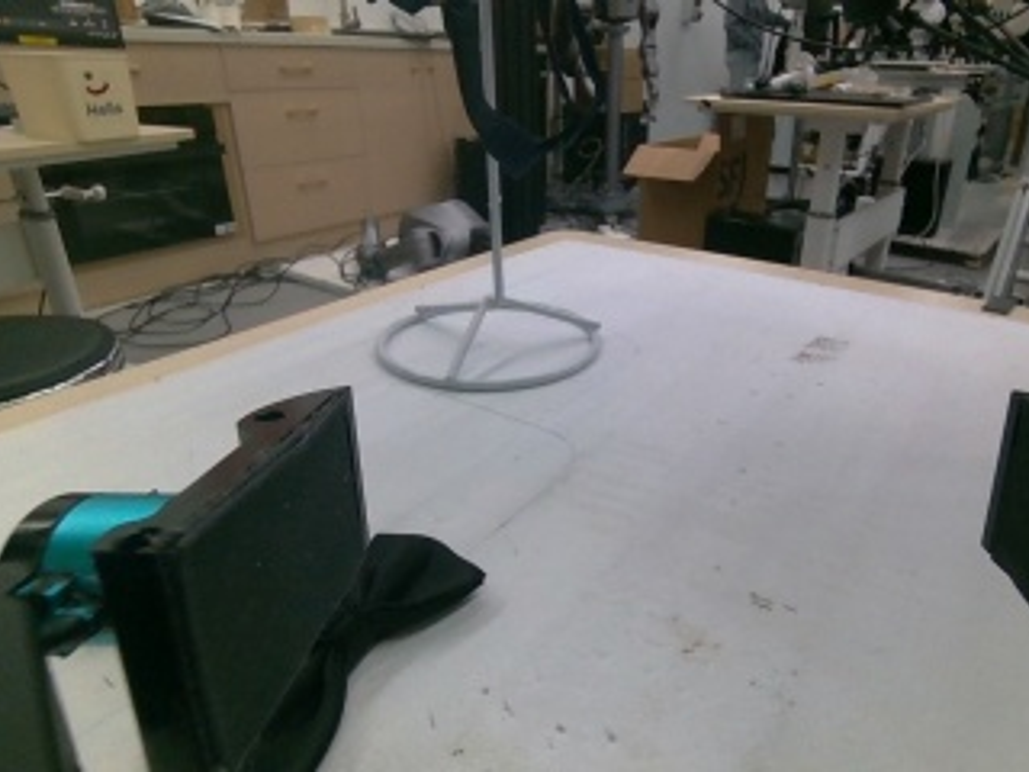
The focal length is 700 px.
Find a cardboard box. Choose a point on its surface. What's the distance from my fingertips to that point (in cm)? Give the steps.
Where the fingertips would meet: at (664, 431), depth ≈ 11.4 cm
Cardboard box: at (65, 82), depth ≈ 122.0 cm
Forward = object depth - fingertip depth = 122.0 - 11.4 = 110.6 cm
Right of the fingertips ≈ -96.0 cm
Down from the fingertips ≈ -54.3 cm
Total distance = √(forward² + right² + down²) = √(110.6² + (-96.0)² + (-54.3)²) = 156.2 cm
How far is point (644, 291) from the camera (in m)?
0.541
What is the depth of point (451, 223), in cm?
236.8
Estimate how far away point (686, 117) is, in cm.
362.6
